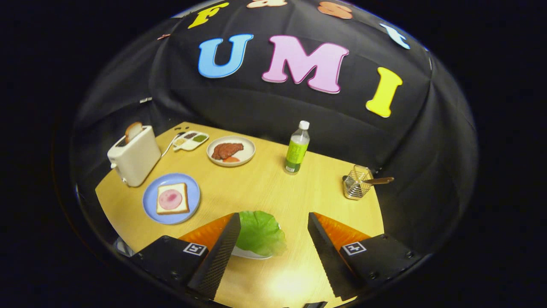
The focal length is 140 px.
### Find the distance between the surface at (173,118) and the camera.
Somewhere near 32.1 inches.

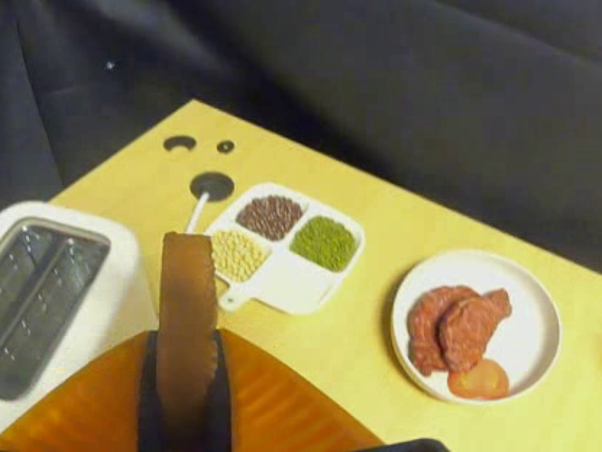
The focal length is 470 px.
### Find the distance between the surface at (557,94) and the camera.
Somewhere near 18.5 inches.

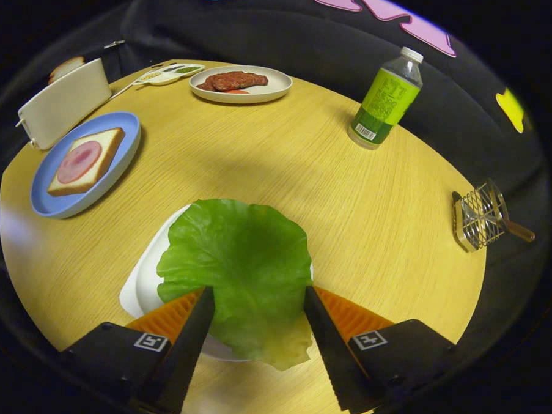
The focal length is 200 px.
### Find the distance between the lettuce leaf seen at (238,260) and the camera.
Somewhere near 5.8 inches.

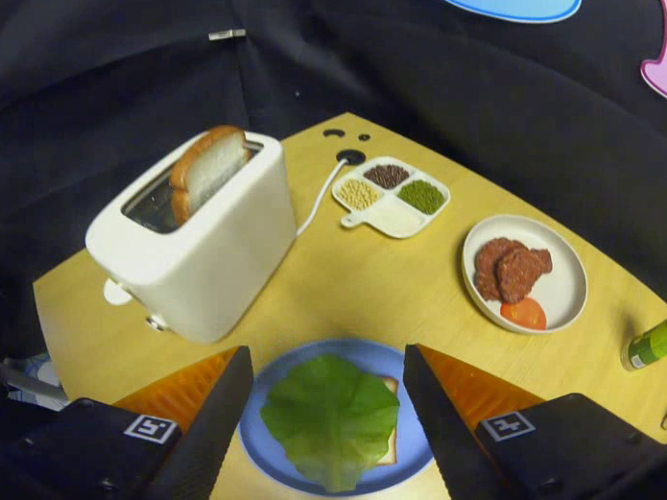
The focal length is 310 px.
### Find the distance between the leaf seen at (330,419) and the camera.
Somewhere near 9.6 inches.

